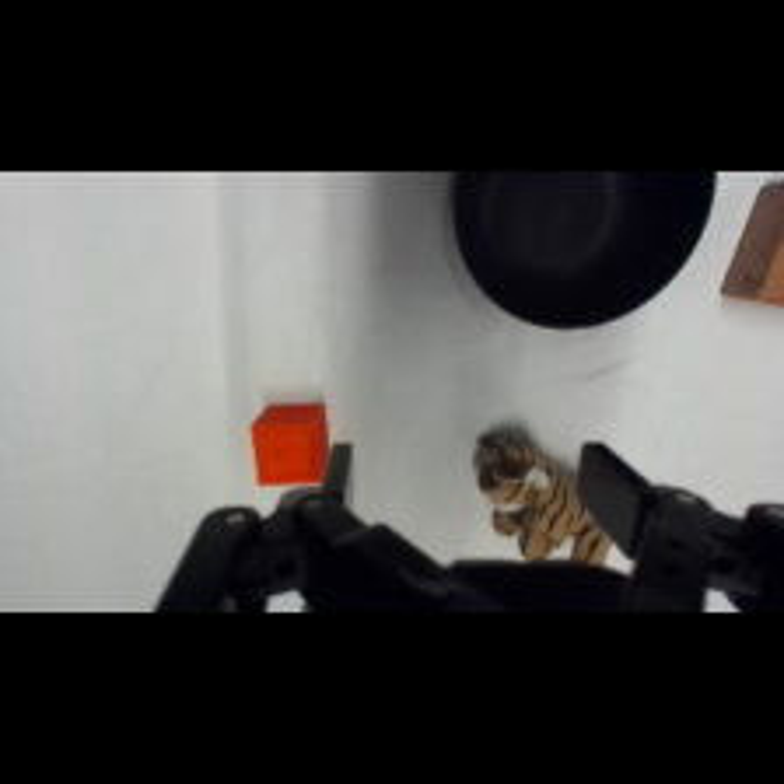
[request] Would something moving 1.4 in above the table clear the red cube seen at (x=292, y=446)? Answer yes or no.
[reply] No
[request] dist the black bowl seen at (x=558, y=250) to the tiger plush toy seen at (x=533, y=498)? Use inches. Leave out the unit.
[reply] 8.3
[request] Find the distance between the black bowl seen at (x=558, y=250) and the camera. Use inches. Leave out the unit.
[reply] 13.9
